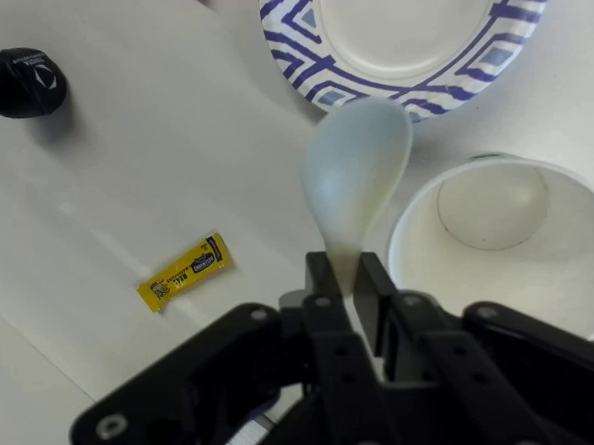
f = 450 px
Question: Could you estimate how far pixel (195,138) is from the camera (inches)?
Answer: Roughly 13.6 inches.

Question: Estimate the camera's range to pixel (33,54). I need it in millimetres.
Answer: Around 351 millimetres.

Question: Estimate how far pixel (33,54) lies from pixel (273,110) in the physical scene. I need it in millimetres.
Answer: Roughly 206 millimetres.

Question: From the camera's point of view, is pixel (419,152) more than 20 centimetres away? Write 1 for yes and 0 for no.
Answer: 1

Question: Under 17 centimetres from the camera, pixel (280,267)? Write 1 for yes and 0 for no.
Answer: 0

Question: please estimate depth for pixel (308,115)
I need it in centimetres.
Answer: About 31.2 centimetres.

